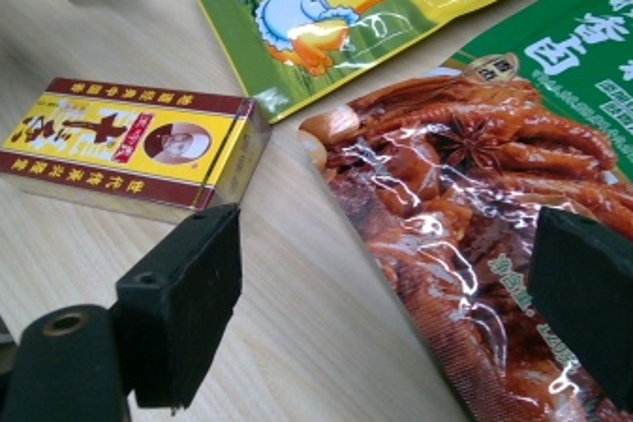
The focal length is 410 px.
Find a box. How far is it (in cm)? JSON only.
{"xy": [139, 150], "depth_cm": 17.8}
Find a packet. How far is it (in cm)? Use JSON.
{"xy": [308, 27], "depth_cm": 20.6}
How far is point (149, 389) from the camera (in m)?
0.067
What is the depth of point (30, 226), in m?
0.199
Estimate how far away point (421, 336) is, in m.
0.146
